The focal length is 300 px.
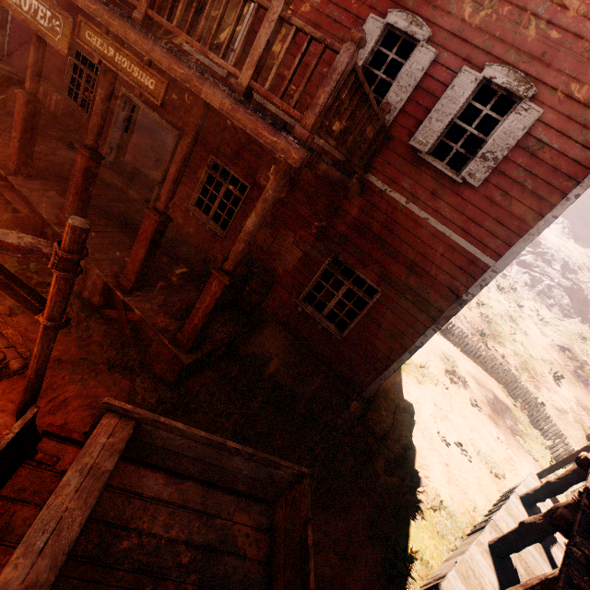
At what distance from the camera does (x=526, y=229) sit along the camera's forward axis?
16.8 feet

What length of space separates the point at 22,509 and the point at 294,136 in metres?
4.51

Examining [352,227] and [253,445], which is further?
[352,227]

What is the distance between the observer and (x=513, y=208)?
5.14 metres

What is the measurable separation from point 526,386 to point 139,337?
2042cm

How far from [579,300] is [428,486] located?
38.3 m

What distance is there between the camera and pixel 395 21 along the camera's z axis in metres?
5.27

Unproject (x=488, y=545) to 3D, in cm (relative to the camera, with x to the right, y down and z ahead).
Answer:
(365, 473, 557)

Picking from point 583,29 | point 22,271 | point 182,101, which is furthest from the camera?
point 182,101

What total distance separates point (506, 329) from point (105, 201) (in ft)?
90.3

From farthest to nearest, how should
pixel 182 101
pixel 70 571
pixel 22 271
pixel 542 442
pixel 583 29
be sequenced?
pixel 542 442, pixel 182 101, pixel 22 271, pixel 583 29, pixel 70 571

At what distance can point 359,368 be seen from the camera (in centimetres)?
694

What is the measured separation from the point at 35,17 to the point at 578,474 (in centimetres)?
1353

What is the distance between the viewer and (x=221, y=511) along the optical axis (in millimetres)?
3629

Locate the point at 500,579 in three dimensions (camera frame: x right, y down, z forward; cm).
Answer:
(355, 493, 511)

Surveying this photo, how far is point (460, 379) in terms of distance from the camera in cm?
1408

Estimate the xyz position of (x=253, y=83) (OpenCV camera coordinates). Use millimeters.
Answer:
(-475, -2450, 3416)

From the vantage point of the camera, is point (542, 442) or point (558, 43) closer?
point (558, 43)

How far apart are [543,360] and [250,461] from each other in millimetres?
26681

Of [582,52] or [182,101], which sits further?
[182,101]

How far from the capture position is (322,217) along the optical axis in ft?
21.6

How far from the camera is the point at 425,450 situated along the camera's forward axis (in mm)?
8625

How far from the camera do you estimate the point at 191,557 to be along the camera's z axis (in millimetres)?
3139
